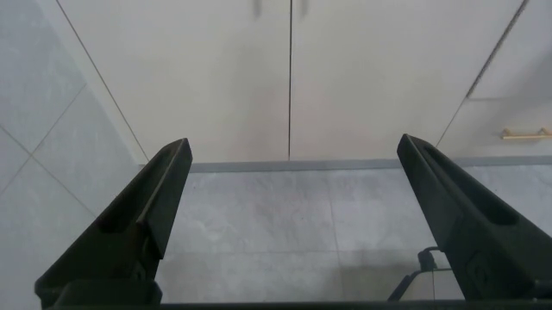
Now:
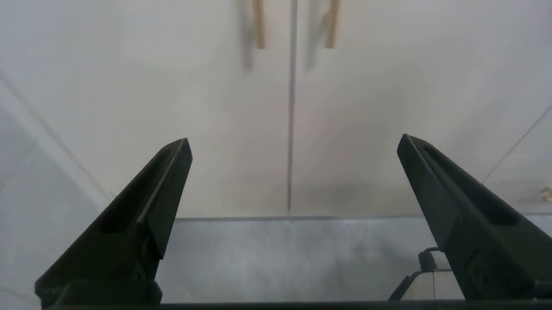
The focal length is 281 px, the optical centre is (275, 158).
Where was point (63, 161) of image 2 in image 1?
[105, 104]
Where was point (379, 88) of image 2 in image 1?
[357, 33]
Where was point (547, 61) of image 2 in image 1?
[482, 10]
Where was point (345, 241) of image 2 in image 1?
[338, 187]
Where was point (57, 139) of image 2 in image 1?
[104, 83]
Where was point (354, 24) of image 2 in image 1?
out of view
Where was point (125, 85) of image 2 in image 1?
[163, 32]
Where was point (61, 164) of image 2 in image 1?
[104, 107]
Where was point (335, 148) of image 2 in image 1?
[326, 90]
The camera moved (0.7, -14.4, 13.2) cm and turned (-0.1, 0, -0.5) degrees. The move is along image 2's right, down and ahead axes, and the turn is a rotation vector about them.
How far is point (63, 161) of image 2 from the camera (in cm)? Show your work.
Same point in image 1: (105, 104)
Lens distortion: small
With the camera's turn undone = (105, 104) rotated by (0.1, 0, 0.5) degrees = (105, 102)
Disparity in y = 102 − 161 = -59 px
Pixels from centre = 102 − 158 = -56 px
Depth = (focal length × move down − pixels from centre × move ahead) ÷ disparity = (281 × (-14.4) − (-56) × 13.2) ÷ (-59) = (-4046.4 − (-739.2)) ÷ (-59) = -3307.2 ÷ (-59) = 56.1 cm
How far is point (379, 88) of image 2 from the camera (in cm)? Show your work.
Same point in image 1: (357, 33)
Lens distortion: small
With the camera's turn undone = (357, 33) rotated by (0.1, 0, 0.5) degrees = (358, 33)
Disparity in y = 33 − 88 = -55 px
Pixels from centre = 33 − 158 = -125 px
Depth = (focal length × move down − pixels from centre × move ahead) ÷ disparity = (281 × (-14.4) − (-125) × 13.2) ÷ (-55) = (-4046.4 − (-1650)) ÷ (-55) = -2396.4 ÷ (-55) = 43.6 cm
